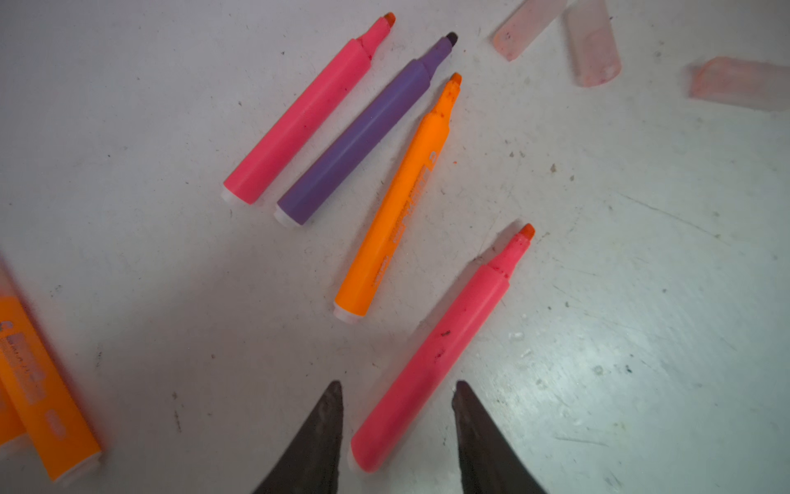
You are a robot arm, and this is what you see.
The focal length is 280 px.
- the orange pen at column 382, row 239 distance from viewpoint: 12 cm.
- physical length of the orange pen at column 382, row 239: 12 cm.
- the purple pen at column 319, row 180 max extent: 12 cm.
